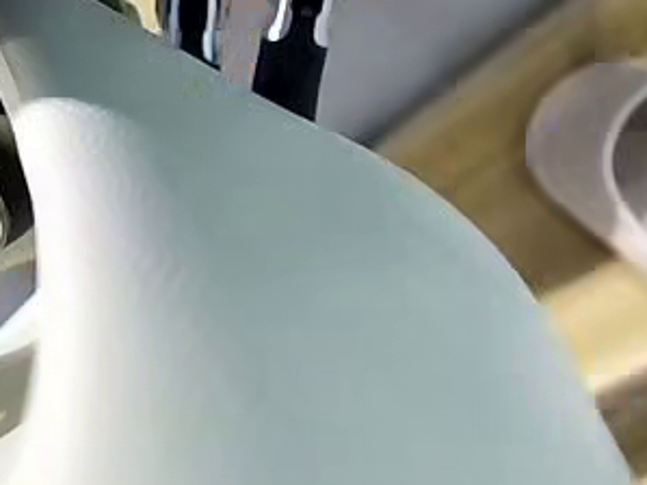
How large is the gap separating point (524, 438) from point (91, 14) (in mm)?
61

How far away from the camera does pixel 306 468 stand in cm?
5.4

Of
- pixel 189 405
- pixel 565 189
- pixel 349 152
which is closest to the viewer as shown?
pixel 189 405

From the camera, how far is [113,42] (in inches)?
2.82

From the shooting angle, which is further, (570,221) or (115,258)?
(570,221)

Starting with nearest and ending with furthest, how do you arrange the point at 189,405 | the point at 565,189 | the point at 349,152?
the point at 189,405 < the point at 349,152 < the point at 565,189

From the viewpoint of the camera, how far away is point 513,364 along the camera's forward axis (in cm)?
7.2

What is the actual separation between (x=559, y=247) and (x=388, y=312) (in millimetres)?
487

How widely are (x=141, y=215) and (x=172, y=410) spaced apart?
17 millimetres

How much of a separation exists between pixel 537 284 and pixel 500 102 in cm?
13.8

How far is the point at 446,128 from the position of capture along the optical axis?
1.894 feet

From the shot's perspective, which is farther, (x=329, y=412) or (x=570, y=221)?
(x=570, y=221)

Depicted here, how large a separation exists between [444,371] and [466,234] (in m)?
0.018

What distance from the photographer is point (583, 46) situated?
534 mm

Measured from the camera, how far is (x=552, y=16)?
0.535 m

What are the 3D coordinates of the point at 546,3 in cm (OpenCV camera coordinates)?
(15.9, -17.7, 54.3)

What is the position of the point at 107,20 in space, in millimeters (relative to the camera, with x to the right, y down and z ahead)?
(-24, -26, 74)

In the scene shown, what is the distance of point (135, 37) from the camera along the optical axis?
0.241 feet

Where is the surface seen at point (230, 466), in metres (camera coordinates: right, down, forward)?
(-0.007, 0.016, 0.051)

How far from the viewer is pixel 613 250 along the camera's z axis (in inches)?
19.85

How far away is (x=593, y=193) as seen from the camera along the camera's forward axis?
1.550ft
